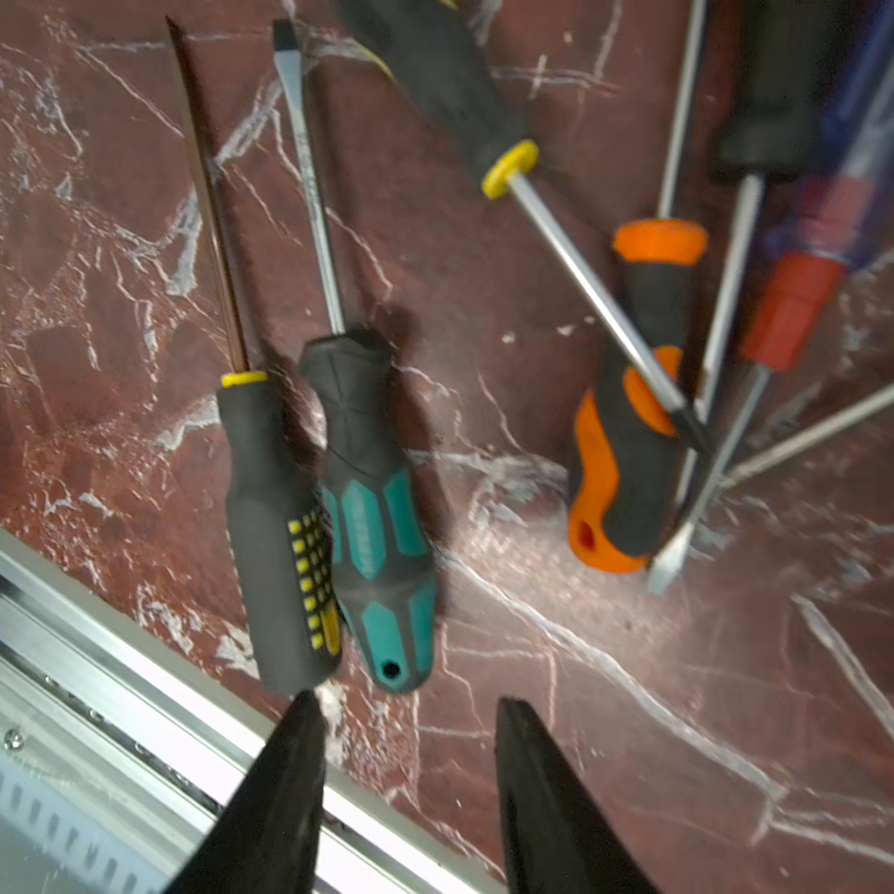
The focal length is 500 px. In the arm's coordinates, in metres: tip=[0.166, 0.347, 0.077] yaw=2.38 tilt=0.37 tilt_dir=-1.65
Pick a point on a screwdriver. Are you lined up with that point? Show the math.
Screwdriver: at (383, 560)
Where the gripper would land: (462, 569)
Offset right in the image ≈ -0.018 m
Offset up in the image ≈ 0.013 m
Image right, in the arm's axes = (cos(yaw), sin(yaw)) = (cos(2.38), sin(2.38)) = (-0.724, 0.690)
Image up, in the arm's axes = (-sin(yaw), cos(yaw)) = (-0.690, -0.724)
Move = offset right × image right + offset up × image up = -0.018 × (-0.724, 0.690) + 0.013 × (-0.690, -0.724) = (0.004, -0.022) m
Goal = tip + move = (0.166, 0.347) + (0.004, -0.022) = (0.170, 0.325) m
Distance to move = √(0.004² + (-0.022)²) = 0.022 m
Lined up (within 0.02 m)? 0.022 ≥ 0.02, so no
